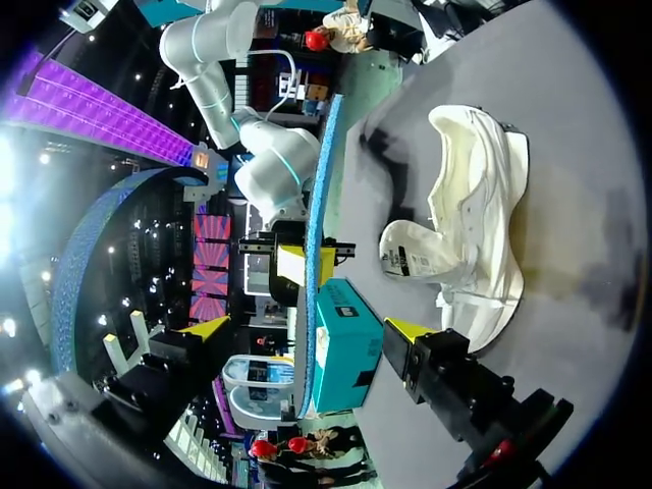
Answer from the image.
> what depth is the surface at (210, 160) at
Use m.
5.964 m
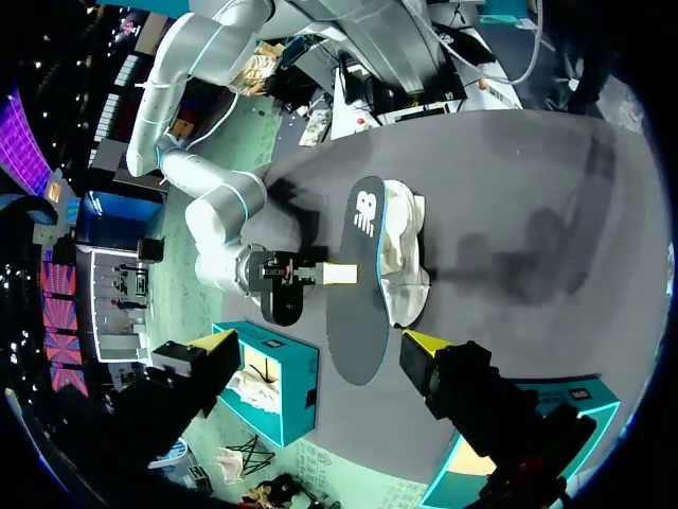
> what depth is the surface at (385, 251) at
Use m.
0.424 m
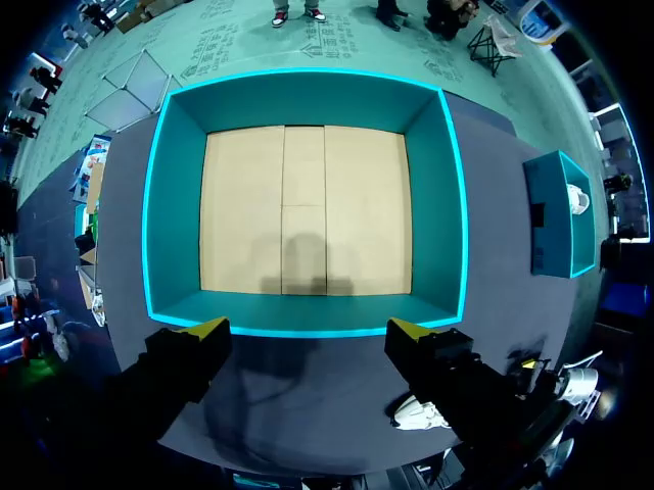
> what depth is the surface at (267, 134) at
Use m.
0.323 m
